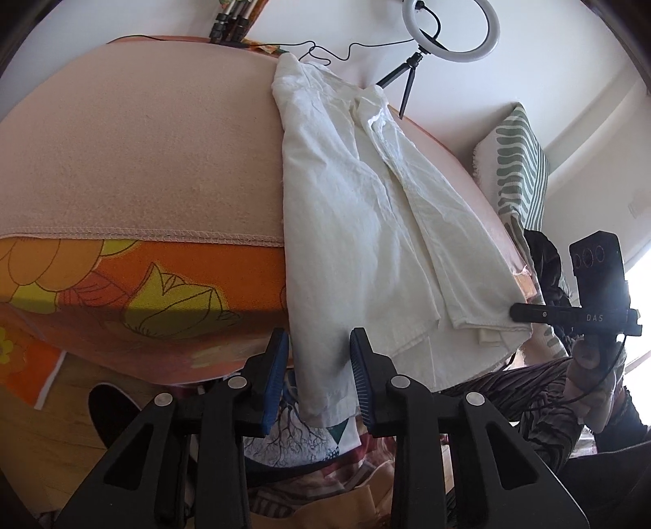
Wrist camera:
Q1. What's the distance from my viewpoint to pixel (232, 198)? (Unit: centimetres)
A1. 13.8

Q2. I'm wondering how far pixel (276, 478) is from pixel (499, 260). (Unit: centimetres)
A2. 44.6

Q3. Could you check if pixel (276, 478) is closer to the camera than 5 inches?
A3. Nope

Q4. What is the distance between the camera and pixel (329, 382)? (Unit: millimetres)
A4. 104

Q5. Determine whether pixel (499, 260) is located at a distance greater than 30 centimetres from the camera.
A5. Nope

